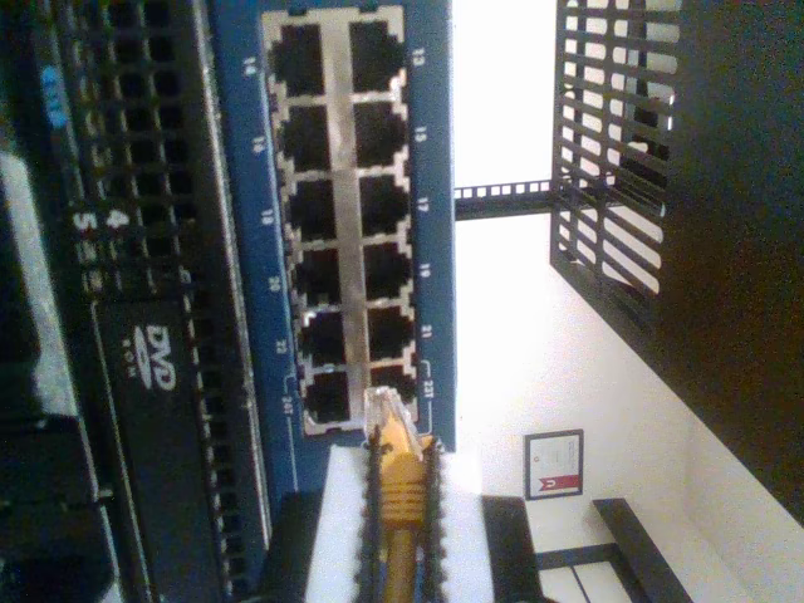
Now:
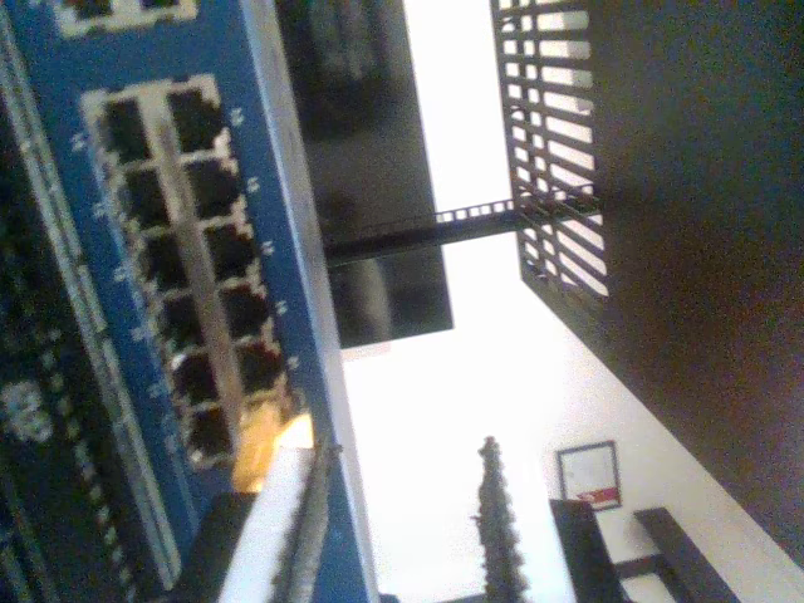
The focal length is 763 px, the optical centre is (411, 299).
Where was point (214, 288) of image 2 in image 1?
[360, 243]
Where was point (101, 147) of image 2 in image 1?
[271, 75]
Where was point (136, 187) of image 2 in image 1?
[299, 125]
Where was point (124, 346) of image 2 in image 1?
[259, 295]
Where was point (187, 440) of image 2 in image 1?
[303, 403]
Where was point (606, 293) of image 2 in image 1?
[657, 288]
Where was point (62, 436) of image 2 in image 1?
[191, 388]
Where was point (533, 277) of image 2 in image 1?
[564, 262]
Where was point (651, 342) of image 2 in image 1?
[706, 342]
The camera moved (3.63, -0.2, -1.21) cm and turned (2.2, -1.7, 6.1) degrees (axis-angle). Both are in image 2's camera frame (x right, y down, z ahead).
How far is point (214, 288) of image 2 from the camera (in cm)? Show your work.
In image 1: (360, 243)
Lens distortion: small
Without the rotation = (360, 243) rotated by (-2.2, 1.7, -6.1) degrees = (379, 277)
Shift in x = 379 − 214 = 165 px
Pixels from centre = 379 − 411 = -32 px
Depth = (focal length × move right − pixels from centre × move ahead) / shift = (763 × 3.63 − (-32) × (-1.21)) / 165 = (2769.69 − 38.72) / 165 = 2730.97 / 165 = 16.6 cm
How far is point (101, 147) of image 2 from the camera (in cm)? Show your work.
In image 1: (271, 75)
Lens distortion: small
Without the rotation = (271, 75) rotated by (-2.2, 1.7, -6.1) degrees = (274, 122)
Shift in x = 274 − 101 = 173 px
Pixels from centre = 274 − 411 = -137 px
Depth = (focal length × move right − pixels from centre × move ahead) / shift = (763 × 3.63 − (-137) × (-1.21)) / 173 = (2769.69 − 165.77) / 173 = 2603.92 / 173 = 15.1 cm
